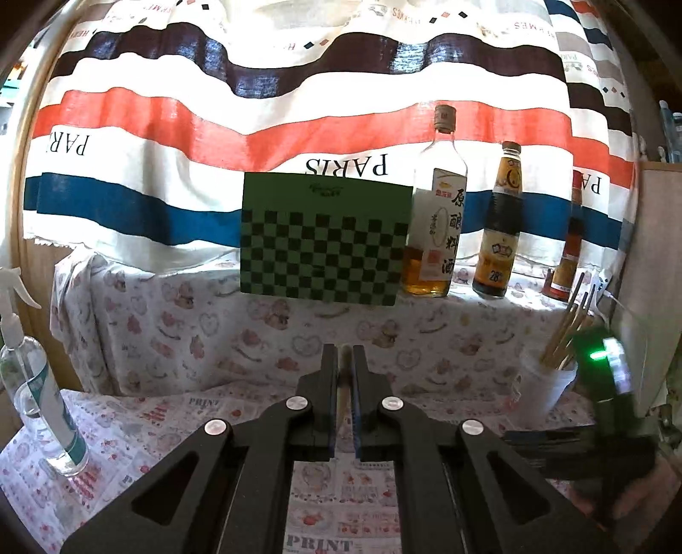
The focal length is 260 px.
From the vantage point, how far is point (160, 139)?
0.785 feet

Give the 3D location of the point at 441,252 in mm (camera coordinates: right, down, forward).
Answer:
(127, -40, 307)

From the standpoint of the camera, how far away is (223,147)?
0.295m

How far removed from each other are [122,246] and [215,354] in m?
0.199

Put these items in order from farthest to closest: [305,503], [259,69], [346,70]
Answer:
[259,69] → [346,70] → [305,503]

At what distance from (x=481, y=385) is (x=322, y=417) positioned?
14.99 inches

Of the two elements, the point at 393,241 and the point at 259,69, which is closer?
the point at 393,241

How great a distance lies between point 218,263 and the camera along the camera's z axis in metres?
0.343

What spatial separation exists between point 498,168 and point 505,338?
257mm

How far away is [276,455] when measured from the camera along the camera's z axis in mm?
57

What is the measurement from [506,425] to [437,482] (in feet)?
1.131

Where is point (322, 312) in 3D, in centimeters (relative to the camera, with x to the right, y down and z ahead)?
(-1.9, 3.2, 30.3)

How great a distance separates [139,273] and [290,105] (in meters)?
0.307

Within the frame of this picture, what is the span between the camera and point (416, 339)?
0.321 m

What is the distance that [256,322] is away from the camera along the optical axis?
11.96 inches

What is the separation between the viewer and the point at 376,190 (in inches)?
9.63

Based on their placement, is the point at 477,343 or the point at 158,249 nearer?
the point at 158,249

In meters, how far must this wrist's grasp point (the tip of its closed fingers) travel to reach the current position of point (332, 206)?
0.163

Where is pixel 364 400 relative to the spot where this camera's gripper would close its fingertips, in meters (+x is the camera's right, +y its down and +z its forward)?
(0.009, 0.005, -0.046)

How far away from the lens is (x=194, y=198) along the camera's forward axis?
0.286 m

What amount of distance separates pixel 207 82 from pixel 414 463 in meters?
0.426

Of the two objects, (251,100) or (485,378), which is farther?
(485,378)

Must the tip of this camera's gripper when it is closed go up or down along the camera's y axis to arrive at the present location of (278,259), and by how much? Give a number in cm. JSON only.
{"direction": "up", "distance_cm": 6.1}

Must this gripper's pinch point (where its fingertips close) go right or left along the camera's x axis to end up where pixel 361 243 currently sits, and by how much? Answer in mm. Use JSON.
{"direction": "right", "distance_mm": 23}

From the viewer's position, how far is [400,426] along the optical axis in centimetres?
6.9

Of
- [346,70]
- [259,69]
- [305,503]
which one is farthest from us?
[259,69]

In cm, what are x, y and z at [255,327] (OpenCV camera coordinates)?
(-10.2, 5.2, 30.6)
